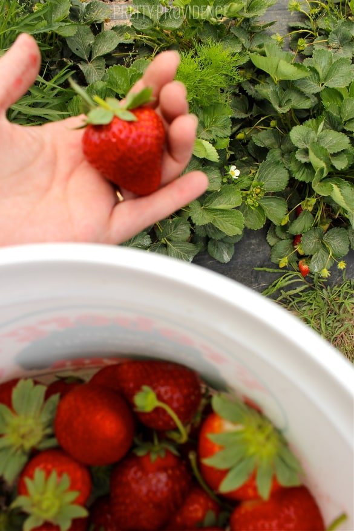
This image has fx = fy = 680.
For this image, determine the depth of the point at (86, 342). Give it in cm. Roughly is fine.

32 cm

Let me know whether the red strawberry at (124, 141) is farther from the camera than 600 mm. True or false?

false

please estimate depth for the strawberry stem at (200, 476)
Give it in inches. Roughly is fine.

12 in

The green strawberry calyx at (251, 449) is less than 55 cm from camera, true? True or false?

true

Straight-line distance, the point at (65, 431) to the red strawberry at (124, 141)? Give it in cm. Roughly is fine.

14 cm

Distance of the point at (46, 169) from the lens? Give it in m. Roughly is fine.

0.36 m

